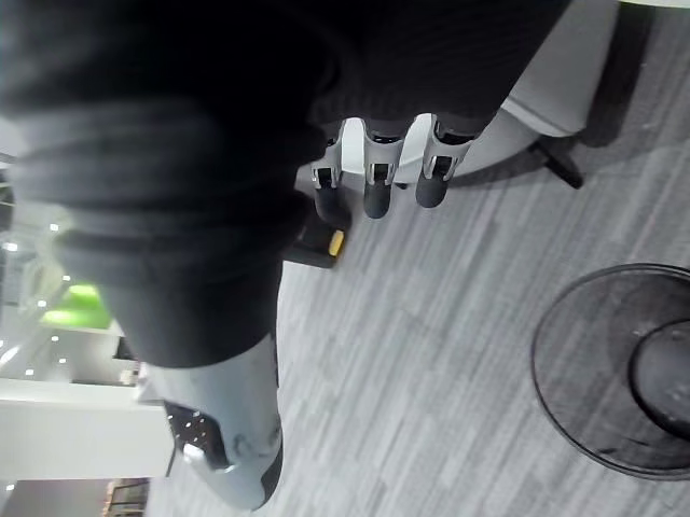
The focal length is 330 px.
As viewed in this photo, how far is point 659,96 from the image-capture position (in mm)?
590

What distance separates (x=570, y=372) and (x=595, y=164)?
1.390 feet

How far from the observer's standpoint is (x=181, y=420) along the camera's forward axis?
0.06 meters

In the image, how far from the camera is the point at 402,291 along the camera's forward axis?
1.13 metres

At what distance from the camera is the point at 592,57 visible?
1.788 feet

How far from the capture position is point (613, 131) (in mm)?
649

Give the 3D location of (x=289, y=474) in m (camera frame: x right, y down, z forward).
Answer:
(-0.223, 0.976, 1.528)

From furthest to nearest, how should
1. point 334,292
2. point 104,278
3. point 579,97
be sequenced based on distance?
point 334,292
point 579,97
point 104,278

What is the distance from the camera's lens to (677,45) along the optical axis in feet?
1.88

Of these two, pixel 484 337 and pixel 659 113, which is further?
pixel 484 337

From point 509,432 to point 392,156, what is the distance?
76.9 centimetres

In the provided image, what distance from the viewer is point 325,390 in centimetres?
144.0

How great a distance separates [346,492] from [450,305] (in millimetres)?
764

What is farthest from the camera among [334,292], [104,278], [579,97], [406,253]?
[334,292]

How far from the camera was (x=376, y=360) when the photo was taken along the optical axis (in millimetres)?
1161

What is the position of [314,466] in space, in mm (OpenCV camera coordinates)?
(-94, 834, 1355)

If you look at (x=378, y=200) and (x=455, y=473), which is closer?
(x=378, y=200)

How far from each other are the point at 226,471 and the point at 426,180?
0.471ft

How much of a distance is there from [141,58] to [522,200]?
912 mm

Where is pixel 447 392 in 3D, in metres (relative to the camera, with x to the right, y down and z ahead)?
(0.294, 0.330, 0.859)

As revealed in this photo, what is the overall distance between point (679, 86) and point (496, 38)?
81.7cm

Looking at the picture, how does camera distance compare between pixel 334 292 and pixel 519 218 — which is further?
pixel 334 292

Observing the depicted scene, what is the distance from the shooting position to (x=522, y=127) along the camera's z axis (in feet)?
1.86
